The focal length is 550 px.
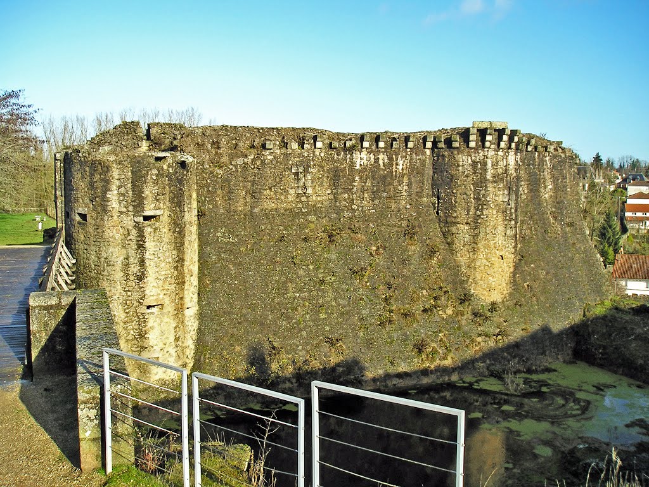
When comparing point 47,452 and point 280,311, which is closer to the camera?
point 47,452

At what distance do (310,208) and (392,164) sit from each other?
253 centimetres

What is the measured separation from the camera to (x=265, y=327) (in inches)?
519

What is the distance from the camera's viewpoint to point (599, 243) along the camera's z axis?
147 feet

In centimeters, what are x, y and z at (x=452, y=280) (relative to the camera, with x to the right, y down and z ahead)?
(343, 99, 1485)

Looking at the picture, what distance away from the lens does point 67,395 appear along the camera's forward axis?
6.83m

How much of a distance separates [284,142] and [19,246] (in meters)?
13.4

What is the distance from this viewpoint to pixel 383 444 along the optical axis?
10844 mm

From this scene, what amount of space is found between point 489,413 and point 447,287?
3.66 metres

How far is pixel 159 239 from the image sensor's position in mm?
11359

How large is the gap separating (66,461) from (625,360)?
1439cm

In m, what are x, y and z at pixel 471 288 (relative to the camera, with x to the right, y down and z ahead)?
(3.99, 1.21, 14.99)

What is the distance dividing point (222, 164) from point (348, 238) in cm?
367

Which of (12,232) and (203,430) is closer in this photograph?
(203,430)

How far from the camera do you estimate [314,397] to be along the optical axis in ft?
14.1

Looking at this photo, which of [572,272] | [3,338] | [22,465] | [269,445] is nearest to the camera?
[22,465]

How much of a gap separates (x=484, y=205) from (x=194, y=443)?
1174 centimetres

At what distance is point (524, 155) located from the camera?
51.8 ft

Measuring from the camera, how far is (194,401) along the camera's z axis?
16.2 ft

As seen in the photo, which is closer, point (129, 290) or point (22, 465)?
point (22, 465)

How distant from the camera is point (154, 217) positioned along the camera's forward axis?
445 inches

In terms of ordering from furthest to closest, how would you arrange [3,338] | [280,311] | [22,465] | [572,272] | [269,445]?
1. [572,272]
2. [280,311]
3. [269,445]
4. [3,338]
5. [22,465]

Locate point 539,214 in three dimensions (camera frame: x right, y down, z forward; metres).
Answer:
(6.45, -0.88, 16.59)
